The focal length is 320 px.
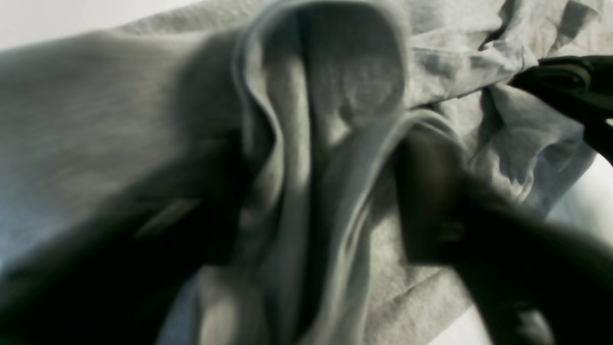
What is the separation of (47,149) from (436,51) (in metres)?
0.19

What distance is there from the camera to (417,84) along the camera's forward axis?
18.6 centimetres

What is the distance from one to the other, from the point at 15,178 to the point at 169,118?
0.05 metres

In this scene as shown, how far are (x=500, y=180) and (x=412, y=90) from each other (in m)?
0.09

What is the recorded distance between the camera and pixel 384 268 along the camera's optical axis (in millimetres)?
167

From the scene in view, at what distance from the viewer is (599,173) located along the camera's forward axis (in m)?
0.27

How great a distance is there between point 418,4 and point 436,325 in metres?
0.20

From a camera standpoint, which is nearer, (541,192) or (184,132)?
(184,132)

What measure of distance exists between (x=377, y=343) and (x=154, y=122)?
147mm

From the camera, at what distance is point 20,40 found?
0.448 feet

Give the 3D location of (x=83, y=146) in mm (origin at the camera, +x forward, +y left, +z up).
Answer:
(122, 80, 9)

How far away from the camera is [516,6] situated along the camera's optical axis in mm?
219

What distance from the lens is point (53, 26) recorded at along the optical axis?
140 millimetres

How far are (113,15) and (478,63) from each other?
0.20 metres

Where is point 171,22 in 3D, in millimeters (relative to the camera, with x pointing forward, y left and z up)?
(155, 63, 70)

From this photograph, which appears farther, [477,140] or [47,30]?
[477,140]

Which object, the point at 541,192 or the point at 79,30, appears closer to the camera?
the point at 79,30

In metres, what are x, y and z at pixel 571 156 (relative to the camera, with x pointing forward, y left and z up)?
(0.212, -0.186, 0.011)

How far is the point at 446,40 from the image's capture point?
193 mm

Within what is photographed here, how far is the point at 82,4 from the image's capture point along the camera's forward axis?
14.4 centimetres

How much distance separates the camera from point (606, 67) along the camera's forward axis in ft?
0.66
